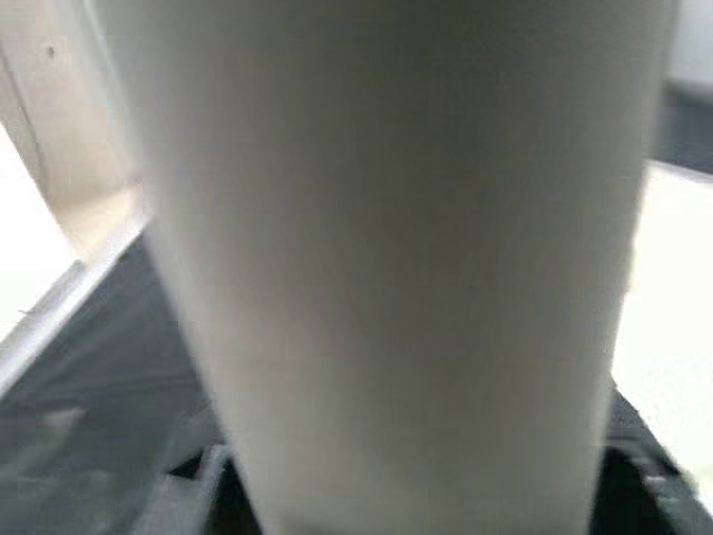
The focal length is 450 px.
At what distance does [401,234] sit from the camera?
0.041 meters

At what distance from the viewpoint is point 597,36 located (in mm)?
35

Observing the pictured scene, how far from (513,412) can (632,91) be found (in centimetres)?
3.5

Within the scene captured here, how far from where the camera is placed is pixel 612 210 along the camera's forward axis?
0.044m

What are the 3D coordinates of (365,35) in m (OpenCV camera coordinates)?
(0.000, -0.017, 0.035)

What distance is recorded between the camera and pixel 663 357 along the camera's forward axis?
0.245 meters

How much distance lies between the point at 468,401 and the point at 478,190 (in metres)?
0.024

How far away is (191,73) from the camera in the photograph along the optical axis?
3.8cm

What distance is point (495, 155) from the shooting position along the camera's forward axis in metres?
0.038

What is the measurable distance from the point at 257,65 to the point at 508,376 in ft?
0.129

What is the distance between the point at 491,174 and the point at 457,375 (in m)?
0.022

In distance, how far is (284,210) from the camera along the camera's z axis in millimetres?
42

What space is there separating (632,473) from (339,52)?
0.211ft

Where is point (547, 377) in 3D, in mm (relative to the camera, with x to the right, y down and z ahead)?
(21, 13, 50)

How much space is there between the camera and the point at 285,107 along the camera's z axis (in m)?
0.038

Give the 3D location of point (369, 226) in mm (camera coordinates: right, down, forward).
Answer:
(1, -3, 41)

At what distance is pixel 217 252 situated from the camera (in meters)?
0.047
